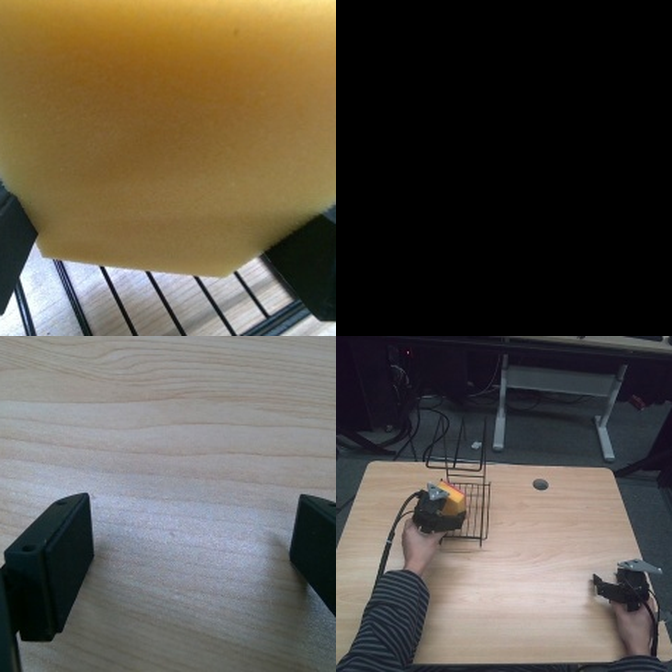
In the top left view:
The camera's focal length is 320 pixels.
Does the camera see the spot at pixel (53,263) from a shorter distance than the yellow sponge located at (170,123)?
no

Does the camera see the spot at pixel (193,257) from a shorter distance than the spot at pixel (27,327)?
yes

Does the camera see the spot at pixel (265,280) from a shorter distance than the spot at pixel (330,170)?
no

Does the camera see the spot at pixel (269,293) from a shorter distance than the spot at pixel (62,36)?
no

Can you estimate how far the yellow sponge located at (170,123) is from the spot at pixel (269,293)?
6.6 in

